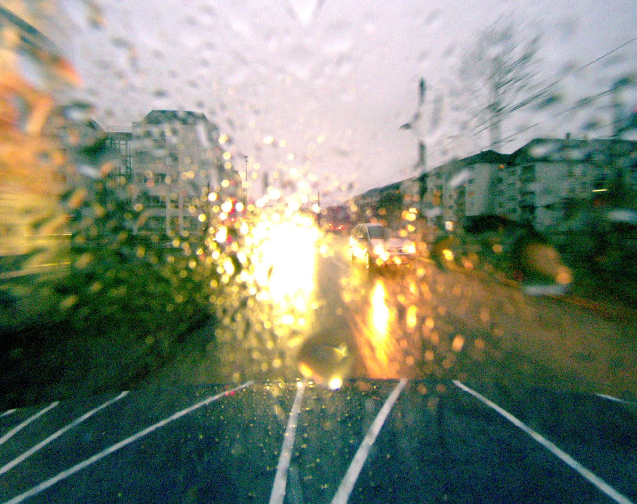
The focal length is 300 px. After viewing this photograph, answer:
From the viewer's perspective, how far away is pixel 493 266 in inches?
438

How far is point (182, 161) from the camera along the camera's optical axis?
47.6 meters

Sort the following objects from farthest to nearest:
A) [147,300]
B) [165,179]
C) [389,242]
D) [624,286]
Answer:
[165,179], [389,242], [624,286], [147,300]

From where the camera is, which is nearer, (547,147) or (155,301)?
(155,301)

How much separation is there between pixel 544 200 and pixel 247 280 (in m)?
68.4

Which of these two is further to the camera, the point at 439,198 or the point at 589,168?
the point at 439,198

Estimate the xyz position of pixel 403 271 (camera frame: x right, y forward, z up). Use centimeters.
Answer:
(298, 1088, -67)

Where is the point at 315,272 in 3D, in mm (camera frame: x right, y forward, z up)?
(-191, 11154, -731)

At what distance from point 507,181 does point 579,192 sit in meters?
12.3

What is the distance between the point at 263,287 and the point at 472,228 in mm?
64142

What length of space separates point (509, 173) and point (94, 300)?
76281mm

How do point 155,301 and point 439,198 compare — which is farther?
point 439,198

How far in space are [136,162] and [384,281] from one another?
50.2m

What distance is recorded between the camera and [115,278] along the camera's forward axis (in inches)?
326

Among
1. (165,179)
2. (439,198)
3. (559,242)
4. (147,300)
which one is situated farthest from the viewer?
(439,198)

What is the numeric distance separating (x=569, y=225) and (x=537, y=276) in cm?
6736

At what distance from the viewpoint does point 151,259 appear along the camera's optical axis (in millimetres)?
13505

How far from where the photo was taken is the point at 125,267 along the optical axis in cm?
1062

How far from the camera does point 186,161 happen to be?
1879 inches

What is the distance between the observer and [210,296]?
21.5 ft

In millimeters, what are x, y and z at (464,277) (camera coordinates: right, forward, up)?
(4310, 9233, -735)

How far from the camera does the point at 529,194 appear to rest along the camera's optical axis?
202 feet

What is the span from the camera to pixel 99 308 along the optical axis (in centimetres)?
530
